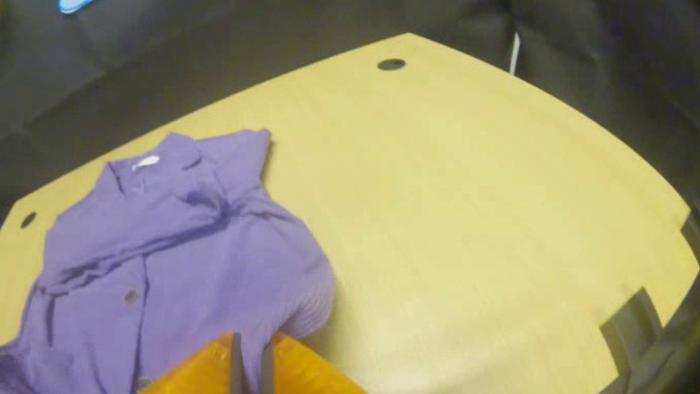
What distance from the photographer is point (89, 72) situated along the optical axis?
462mm

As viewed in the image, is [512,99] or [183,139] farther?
[183,139]

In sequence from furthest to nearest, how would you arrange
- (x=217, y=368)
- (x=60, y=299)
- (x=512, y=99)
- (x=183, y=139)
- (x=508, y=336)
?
1. (x=183, y=139)
2. (x=512, y=99)
3. (x=60, y=299)
4. (x=508, y=336)
5. (x=217, y=368)

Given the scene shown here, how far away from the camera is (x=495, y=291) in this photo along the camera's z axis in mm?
255

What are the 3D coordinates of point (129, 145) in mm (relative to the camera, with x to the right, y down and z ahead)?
(-462, -127, 586)

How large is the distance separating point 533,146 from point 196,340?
43.1cm

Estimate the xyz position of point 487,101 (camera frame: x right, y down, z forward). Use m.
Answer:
(0.211, -0.149, 0.444)

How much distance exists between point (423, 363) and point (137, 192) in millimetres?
439

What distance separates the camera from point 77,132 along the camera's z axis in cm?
53.1

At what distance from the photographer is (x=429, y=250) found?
0.297 metres

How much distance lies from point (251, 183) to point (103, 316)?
24.4 centimetres

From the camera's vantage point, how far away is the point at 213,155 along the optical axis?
1.456 ft

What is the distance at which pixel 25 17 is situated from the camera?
315mm

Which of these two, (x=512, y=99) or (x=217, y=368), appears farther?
(x=512, y=99)

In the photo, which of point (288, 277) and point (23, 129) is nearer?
point (288, 277)

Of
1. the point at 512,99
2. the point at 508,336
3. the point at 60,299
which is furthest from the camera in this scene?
the point at 512,99

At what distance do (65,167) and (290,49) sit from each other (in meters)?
0.613

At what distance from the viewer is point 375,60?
60.9 centimetres

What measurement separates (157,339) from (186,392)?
0.684 feet

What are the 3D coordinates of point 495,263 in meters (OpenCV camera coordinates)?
(0.135, 0.065, 0.274)

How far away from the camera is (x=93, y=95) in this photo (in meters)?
0.497

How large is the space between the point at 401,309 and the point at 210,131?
0.464m

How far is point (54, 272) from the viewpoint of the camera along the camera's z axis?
291 millimetres
